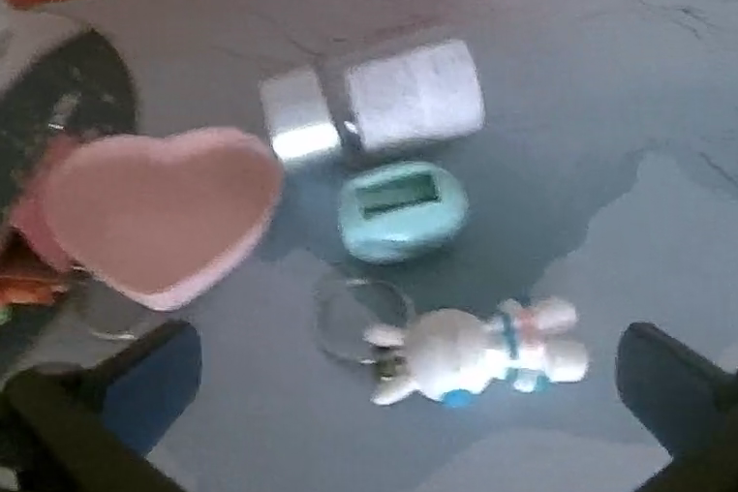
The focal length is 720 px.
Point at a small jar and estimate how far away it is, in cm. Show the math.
Location: (398, 98)
Edges: (269, 137), (476, 74)
Apparent size = √((476 − 269)² + (137 − 74)²) = 216 px
Real size ≈ 6.4 cm
Depth = focal length × real size ÷ apparent size = 720 × 6.4 ÷ 216 = 21.3 cm
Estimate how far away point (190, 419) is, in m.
0.184
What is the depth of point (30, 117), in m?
0.269
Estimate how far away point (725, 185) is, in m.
0.220
